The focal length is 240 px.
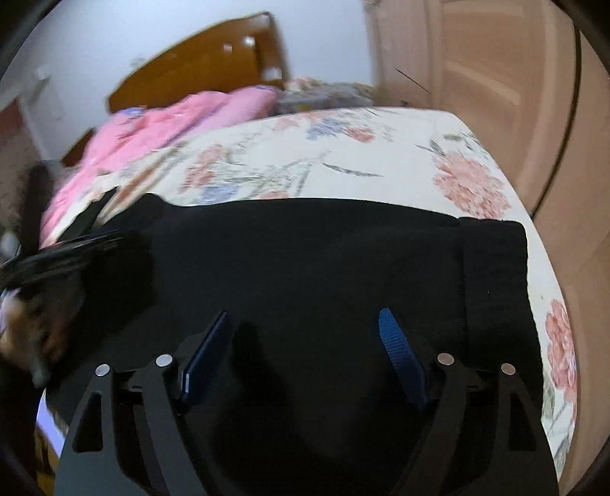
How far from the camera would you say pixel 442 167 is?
208 millimetres

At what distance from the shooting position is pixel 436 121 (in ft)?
0.899

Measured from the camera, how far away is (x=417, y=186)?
0.198 metres

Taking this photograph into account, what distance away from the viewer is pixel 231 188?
0.255 metres

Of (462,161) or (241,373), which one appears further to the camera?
(462,161)

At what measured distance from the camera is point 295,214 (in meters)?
0.164

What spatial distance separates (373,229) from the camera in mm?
145

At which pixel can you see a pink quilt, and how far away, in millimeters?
(160,130), 901 millimeters

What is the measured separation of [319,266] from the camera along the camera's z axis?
0.449 ft

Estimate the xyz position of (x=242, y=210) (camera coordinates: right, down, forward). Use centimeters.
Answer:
(-4.9, -3.3, 17.8)

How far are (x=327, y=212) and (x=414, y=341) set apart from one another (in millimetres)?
105

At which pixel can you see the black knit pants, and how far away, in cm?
(305, 267), 13.9 cm

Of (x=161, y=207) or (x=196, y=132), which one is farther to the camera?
(x=196, y=132)

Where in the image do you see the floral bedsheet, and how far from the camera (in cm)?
(313, 153), 26.6 cm

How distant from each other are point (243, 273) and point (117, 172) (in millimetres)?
719

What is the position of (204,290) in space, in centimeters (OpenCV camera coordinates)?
(-6.7, 2.5, 14.6)

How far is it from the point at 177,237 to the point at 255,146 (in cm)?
19.7

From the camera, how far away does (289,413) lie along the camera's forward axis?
0.093 metres

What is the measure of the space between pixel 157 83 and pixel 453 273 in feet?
7.196

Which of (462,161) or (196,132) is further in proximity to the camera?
(196,132)
